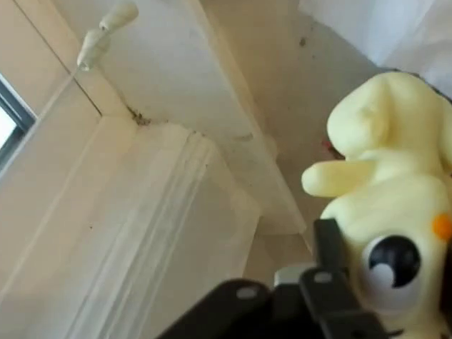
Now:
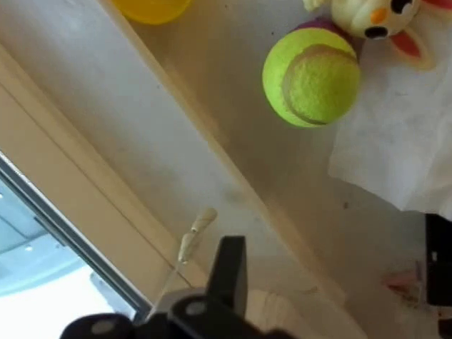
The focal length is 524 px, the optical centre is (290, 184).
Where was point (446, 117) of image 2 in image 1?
out of view
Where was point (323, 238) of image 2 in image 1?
[267, 80]
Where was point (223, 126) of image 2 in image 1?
out of view
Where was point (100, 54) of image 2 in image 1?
out of view
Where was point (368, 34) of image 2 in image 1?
out of view
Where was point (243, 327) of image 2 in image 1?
on the gripper
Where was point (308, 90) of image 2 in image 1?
out of view
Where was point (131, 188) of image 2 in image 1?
out of view
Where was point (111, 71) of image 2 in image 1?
out of view
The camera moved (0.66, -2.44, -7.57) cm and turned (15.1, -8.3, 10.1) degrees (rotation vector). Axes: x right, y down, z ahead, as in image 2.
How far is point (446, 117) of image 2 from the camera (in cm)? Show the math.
In image 1: out of view, so can't triangulate
Depth ≈ 36.6 cm
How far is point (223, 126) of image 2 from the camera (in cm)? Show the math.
In image 1: out of view, so can't triangulate
Depth ≈ 43.6 cm
